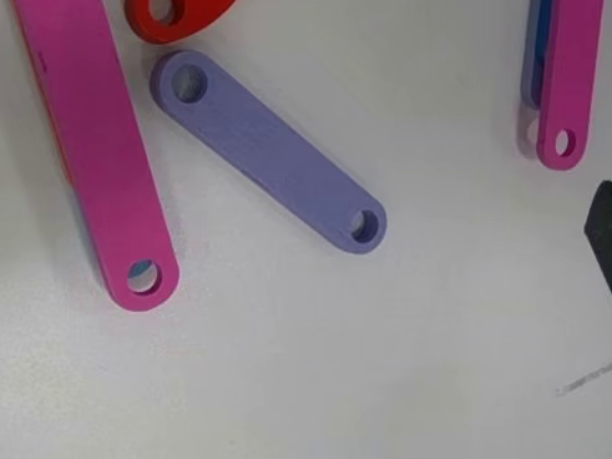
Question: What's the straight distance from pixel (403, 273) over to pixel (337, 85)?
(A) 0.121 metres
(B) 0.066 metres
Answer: B

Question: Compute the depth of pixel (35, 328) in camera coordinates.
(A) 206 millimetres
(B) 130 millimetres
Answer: A

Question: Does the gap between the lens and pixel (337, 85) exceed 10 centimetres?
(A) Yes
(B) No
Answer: A

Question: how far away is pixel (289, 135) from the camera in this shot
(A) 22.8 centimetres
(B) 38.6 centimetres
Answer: A

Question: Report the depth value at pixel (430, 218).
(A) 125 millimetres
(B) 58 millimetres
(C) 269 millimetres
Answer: C

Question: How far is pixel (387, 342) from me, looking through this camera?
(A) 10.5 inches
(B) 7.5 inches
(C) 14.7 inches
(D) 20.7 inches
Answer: A

